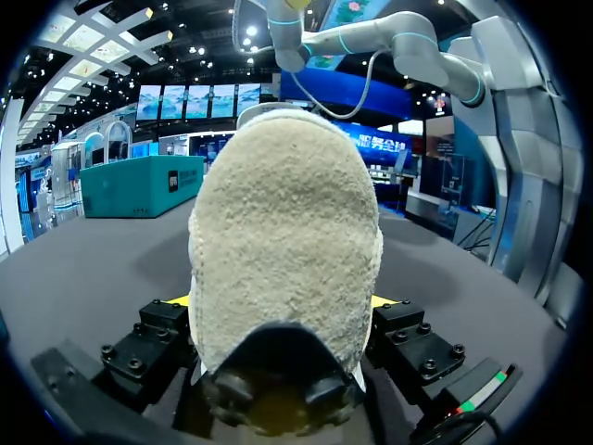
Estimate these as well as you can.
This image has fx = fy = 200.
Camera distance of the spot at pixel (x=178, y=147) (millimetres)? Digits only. 4361
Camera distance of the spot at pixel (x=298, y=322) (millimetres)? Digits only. 52
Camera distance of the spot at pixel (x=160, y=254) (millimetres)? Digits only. 218
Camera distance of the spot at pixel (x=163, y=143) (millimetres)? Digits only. 4261
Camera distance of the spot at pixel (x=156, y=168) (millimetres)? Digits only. 348
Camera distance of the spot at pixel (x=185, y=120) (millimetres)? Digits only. 4226
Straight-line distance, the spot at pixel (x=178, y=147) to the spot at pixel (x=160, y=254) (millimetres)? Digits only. 5411
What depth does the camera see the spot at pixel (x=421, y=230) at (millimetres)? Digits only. 356
